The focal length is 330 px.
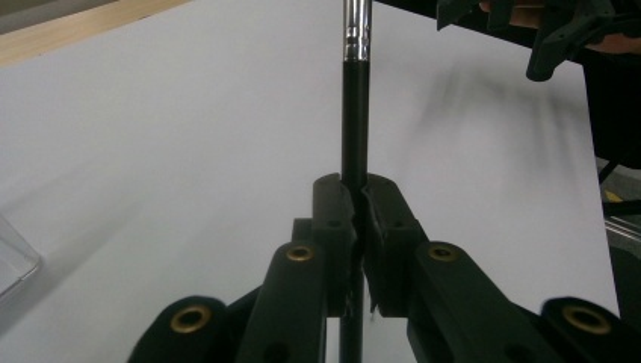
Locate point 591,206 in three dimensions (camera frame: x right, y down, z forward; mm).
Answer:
(230, 21, 276)

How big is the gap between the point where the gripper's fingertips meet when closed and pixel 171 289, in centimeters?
12.3

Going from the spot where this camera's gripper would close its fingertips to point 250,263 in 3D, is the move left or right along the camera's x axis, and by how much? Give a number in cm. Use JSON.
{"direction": "left", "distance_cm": 5.2}

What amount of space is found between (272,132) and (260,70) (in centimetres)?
9.9

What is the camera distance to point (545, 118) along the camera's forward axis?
0.362 metres

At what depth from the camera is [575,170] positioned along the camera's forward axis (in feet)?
1.008

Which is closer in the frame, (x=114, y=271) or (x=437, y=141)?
(x=114, y=271)

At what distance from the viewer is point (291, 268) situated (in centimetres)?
6.6

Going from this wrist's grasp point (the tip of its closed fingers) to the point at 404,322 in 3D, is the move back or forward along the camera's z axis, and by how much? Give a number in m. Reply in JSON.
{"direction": "forward", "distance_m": 0.071}

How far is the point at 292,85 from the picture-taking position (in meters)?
0.329

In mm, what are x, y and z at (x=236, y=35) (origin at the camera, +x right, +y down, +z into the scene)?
(-99, -171, 383)

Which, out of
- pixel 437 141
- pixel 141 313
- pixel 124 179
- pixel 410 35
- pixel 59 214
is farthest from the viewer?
pixel 410 35

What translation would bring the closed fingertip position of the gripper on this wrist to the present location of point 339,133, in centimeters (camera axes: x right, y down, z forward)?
(0.6, -4.9, 17.6)

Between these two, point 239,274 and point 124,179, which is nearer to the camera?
point 239,274

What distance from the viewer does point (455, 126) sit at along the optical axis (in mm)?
326

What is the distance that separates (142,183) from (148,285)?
75 millimetres

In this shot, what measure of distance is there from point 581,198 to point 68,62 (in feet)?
1.557

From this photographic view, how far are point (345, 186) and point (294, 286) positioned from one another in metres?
0.046

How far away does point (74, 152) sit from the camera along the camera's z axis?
0.230 m

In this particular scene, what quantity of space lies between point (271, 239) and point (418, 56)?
32.0cm

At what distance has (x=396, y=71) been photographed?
1.242 ft

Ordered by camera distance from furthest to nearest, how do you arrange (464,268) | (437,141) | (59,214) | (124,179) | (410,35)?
(410,35), (437,141), (124,179), (59,214), (464,268)

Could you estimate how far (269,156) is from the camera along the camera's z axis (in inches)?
10.13

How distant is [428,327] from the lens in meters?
0.067

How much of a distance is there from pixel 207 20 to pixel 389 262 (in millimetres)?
418

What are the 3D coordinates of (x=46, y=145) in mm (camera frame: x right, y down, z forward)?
(-194, -25, 230)

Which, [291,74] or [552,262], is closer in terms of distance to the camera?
[552,262]
